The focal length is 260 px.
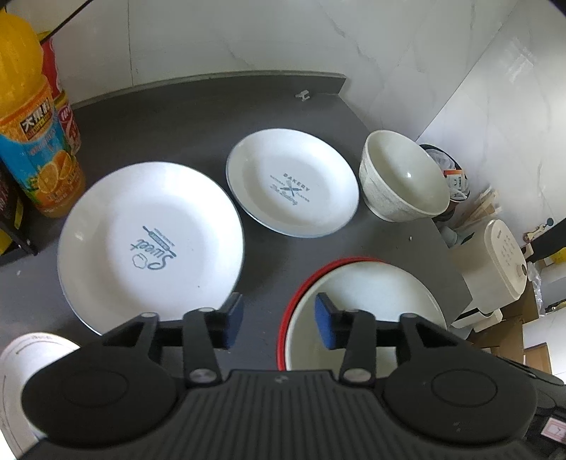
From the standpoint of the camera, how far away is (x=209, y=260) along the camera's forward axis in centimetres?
27.9

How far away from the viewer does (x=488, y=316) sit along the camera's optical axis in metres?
0.52

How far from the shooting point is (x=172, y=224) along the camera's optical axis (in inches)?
11.44

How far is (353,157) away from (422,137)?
2.329 ft

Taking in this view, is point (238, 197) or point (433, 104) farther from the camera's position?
point (433, 104)

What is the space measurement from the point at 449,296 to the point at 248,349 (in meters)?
0.32

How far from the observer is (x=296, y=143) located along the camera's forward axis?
378 millimetres

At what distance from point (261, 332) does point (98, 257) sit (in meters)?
0.20

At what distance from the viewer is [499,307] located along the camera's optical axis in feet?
1.57

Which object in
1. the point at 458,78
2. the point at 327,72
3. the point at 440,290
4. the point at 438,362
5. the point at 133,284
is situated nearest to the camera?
the point at 438,362

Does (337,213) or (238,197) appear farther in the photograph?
(337,213)

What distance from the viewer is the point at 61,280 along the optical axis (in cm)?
19.6

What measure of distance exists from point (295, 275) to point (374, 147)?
0.760ft

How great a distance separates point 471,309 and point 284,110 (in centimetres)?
64.6

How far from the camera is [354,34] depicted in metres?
0.40

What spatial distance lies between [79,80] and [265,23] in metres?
0.31

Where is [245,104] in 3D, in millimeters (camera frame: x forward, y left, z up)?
(432, 61, 235)

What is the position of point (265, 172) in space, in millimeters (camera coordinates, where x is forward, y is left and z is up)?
(358, 19, 88)

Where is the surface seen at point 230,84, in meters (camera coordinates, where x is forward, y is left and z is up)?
(0.399, 0.084, 0.262)

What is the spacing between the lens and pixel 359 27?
1.258ft

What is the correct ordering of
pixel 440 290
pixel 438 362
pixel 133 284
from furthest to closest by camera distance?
pixel 440 290 > pixel 133 284 > pixel 438 362

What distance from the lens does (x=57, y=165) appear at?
8.05 inches

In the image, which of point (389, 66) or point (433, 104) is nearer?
point (389, 66)
